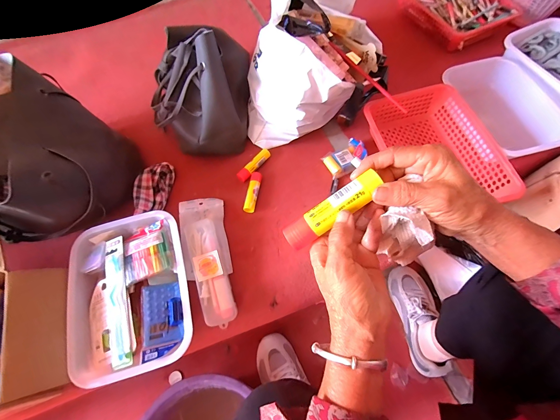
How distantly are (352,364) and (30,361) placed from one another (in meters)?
0.54

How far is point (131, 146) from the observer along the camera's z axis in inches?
27.33

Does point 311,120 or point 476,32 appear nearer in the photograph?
point 311,120

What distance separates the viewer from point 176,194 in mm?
665

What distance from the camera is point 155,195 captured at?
0.65 m

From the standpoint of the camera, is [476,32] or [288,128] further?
[476,32]

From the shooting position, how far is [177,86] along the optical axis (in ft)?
2.02

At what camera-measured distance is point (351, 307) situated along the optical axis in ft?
0.70

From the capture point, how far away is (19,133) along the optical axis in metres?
0.52

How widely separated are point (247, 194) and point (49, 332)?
45.3 centimetres

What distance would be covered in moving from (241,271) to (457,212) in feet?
1.45

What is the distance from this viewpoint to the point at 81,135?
0.57 meters

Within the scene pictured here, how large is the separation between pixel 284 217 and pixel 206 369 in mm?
419

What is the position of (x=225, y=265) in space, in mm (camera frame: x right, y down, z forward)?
(-116, 119, 574)

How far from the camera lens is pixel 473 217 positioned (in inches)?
8.87

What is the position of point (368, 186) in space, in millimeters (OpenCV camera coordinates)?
(78, -21, 238)

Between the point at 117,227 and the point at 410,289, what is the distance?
0.69 meters

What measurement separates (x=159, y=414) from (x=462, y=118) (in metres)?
0.94

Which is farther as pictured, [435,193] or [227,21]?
[227,21]

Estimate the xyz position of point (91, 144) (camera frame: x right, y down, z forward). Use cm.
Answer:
(-40.7, -14.1, 58.1)

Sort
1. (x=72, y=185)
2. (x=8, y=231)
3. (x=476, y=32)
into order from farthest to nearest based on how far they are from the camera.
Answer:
(x=476, y=32) > (x=8, y=231) > (x=72, y=185)

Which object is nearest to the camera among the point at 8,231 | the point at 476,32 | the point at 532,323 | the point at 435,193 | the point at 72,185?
the point at 435,193

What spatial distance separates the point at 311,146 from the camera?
0.71 m
